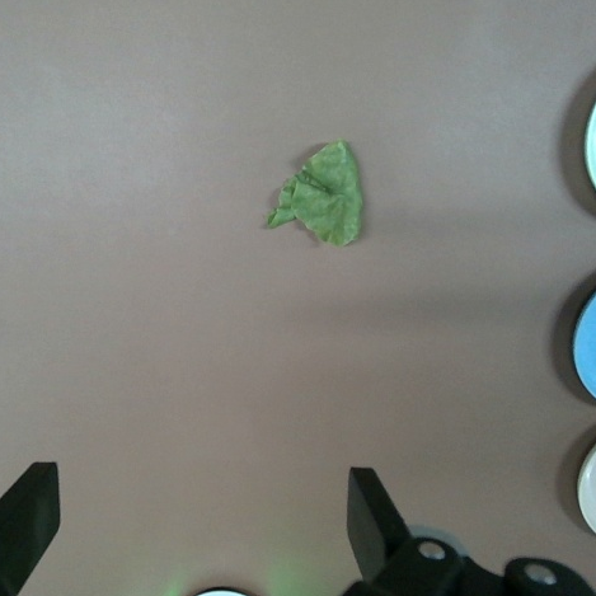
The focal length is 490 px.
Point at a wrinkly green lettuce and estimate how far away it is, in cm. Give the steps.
Position in the image: (320, 197)
Endpoints: (312, 231), (336, 141)
Span in pixels = √((336 − 312)² + (231 − 141)²) = 93 px
Real span ≈ 9.9 cm
Depth = focal length × real span / span in pixels = 490 × 9.9 / 93 = 52.2 cm
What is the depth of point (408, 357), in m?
0.61
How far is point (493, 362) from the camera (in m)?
0.60
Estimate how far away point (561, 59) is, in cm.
51.6
